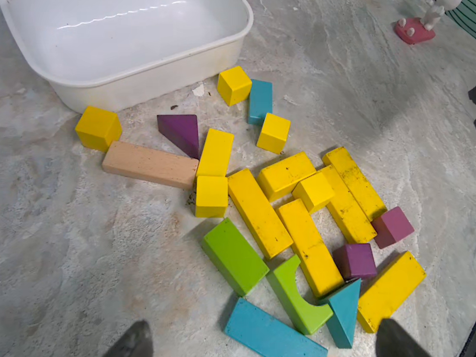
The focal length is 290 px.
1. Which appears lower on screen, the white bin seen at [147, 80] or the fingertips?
In the picture, the fingertips appear lower than the white bin seen at [147, 80].
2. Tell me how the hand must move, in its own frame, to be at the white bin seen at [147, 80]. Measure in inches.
It's 4.8 inches left, 1.0 inches up and 9.6 inches forward in the gripper's frame.
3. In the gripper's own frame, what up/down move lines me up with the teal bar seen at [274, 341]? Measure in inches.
The up/down offset of the teal bar seen at [274, 341] from the tool axis, in the gripper's own frame, is 5.9 inches down.
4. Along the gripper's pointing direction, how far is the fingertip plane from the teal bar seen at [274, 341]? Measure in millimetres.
Around 94 millimetres forward.
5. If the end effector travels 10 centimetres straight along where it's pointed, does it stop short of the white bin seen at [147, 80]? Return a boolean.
True
